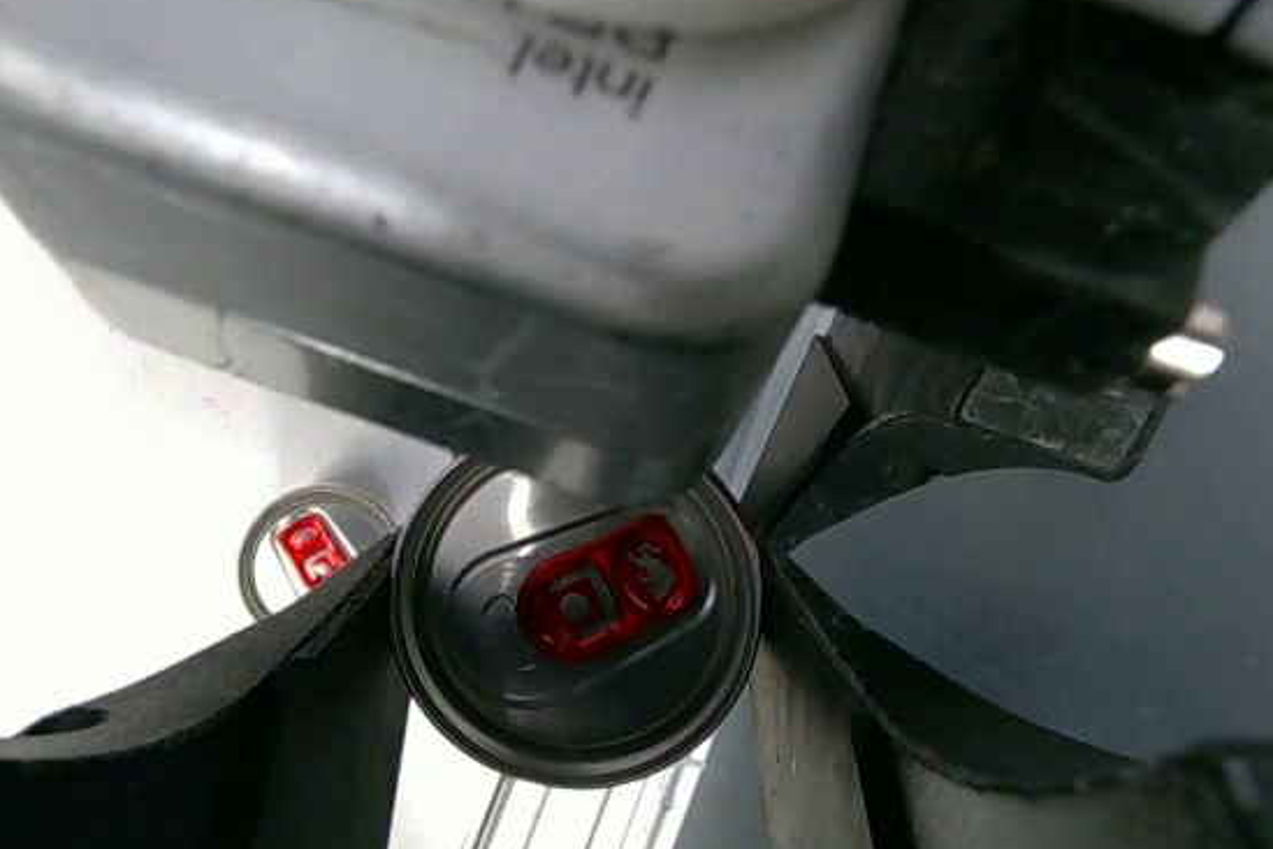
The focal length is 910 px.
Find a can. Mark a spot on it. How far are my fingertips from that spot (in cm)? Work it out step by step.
Where the fingertips would meet: at (588, 561), depth ≈ 14.9 cm
Can: at (573, 634), depth ≈ 12.4 cm
Ahead = object depth − fingertip depth = 12.4 − 14.9 = -2.5 cm
Right of the fingertips ≈ -0.1 cm
Down from the fingertips ≈ 0.7 cm
Total distance = √(ahead² + right² + down²) = √((-2.5)² + (-0.1)² + 0.7²) = 2.6 cm
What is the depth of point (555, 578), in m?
0.12
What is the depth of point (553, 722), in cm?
12.6
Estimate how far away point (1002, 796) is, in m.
0.05
